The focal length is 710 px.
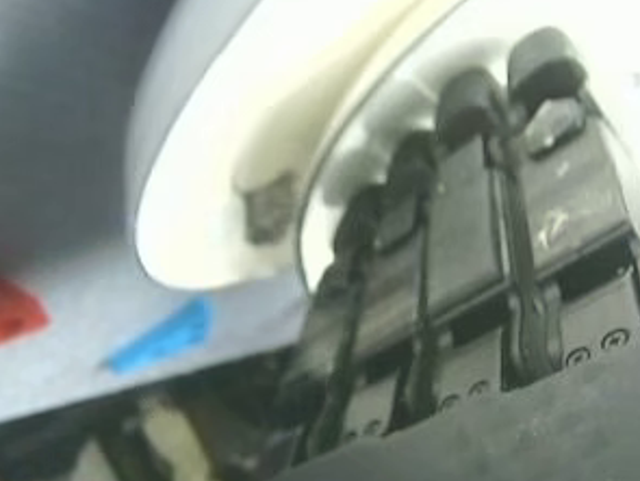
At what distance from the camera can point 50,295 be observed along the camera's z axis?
207 mm

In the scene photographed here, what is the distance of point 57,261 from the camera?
0.189 metres

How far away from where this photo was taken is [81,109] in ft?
0.455

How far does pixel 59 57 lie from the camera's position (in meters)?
0.122

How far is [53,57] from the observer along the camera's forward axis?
121mm

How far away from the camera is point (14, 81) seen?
12.1 centimetres
